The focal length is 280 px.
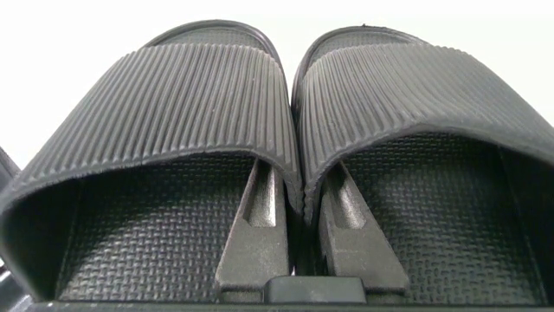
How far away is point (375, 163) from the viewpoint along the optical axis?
10.7 centimetres

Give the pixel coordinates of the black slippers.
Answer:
(208,95)
